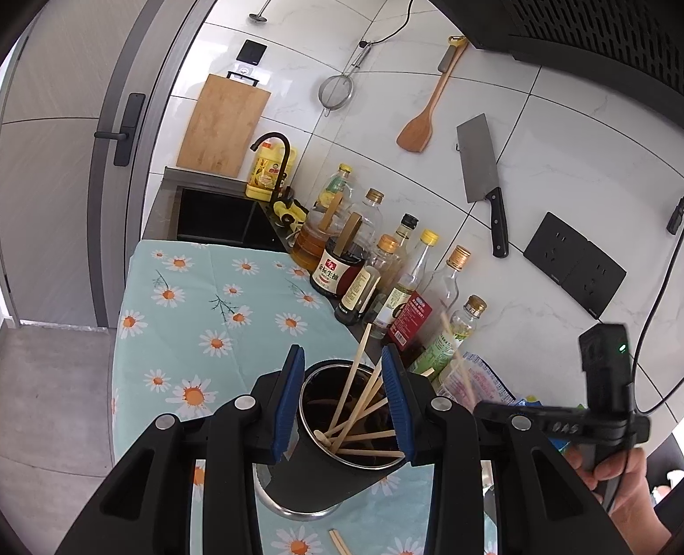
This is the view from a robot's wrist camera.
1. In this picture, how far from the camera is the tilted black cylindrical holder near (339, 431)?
0.220 metres
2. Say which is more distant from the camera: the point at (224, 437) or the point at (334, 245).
the point at (334, 245)
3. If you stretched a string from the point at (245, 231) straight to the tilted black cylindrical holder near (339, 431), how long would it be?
0.954 metres
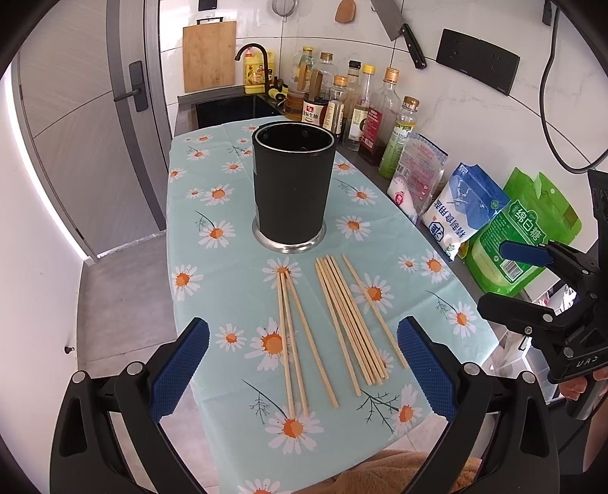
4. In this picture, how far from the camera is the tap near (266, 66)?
0.792 metres
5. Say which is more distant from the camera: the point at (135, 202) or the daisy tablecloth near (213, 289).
the point at (135, 202)
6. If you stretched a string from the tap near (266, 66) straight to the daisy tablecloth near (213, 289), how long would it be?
1.018 metres
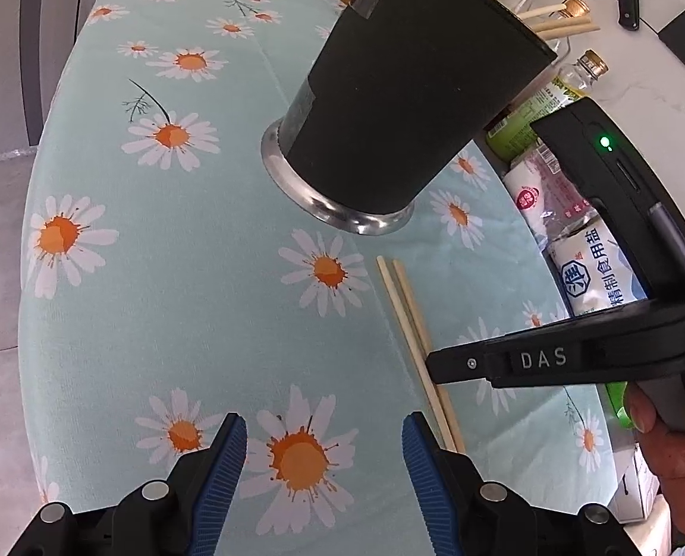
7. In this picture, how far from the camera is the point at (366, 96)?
0.168 metres
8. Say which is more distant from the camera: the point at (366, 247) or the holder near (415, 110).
the point at (366, 247)
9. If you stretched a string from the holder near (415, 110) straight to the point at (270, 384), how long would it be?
0.148 metres
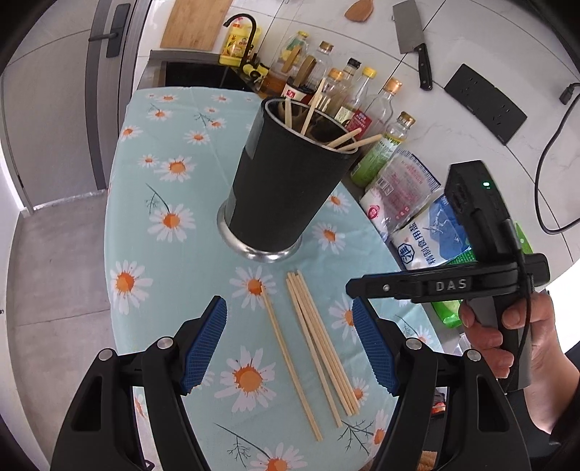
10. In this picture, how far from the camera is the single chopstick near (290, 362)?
0.211 metres
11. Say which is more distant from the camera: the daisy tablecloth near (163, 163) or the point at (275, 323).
the daisy tablecloth near (163, 163)
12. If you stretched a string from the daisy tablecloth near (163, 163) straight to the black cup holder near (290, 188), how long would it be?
0.235 metres
